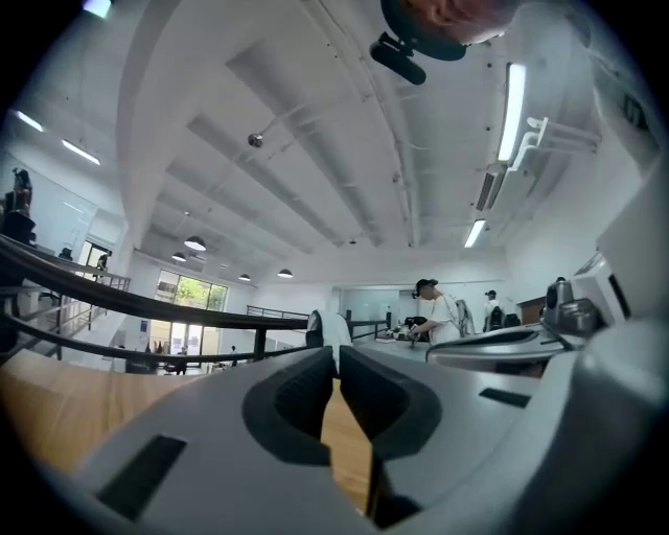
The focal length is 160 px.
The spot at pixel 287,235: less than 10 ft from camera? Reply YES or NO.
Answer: NO
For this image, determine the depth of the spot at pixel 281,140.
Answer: 7.1 ft
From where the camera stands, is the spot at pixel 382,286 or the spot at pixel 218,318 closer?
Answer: The spot at pixel 218,318
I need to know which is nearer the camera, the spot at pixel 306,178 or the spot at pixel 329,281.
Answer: The spot at pixel 306,178
